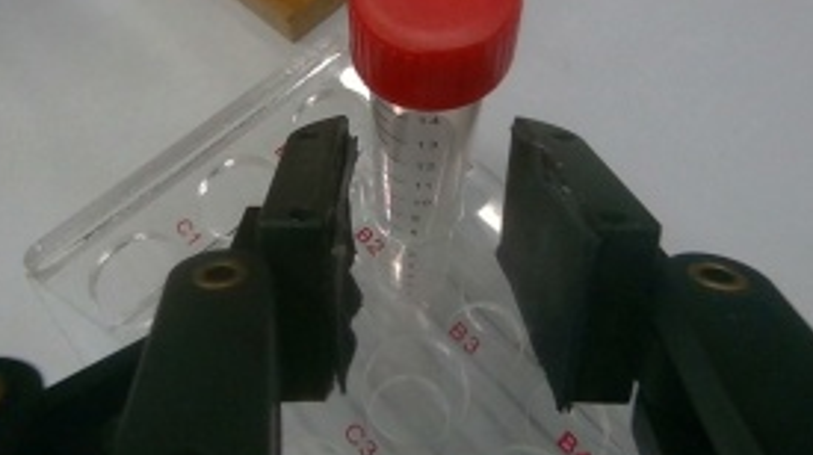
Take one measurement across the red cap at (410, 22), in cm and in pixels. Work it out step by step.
Physical size ≈ 2.0 cm
Endpoints: (350, 22), (518, 22)
Apparent size = 518 − 350 = 168 px
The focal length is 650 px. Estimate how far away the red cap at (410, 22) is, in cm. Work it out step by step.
Depth = focal length × physical size ÷ apparent size = 650 × 2.0 ÷ 168 = 7.7 cm
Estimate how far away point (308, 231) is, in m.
0.074
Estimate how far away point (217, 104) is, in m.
0.221
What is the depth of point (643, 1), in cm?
23.9
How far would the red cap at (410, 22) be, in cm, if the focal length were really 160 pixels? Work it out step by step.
Depth = focal length × physical size ÷ apparent size = 160 × 2.0 ÷ 168 = 1.9 cm
